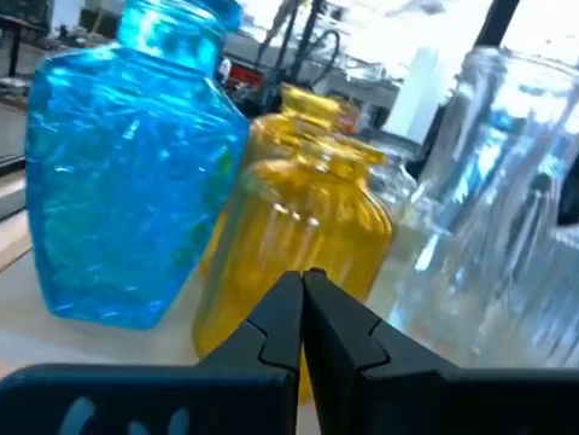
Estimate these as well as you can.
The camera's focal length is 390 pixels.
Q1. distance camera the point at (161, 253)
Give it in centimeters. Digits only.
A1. 13.9

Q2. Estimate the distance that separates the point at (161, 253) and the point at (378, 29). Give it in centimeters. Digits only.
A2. 346.6

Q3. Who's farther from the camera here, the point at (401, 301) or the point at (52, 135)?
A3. point at (401, 301)

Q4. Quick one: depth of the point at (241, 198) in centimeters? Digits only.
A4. 14.0

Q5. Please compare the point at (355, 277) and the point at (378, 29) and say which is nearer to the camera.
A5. point at (355, 277)

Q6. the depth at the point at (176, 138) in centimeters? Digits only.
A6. 12.5

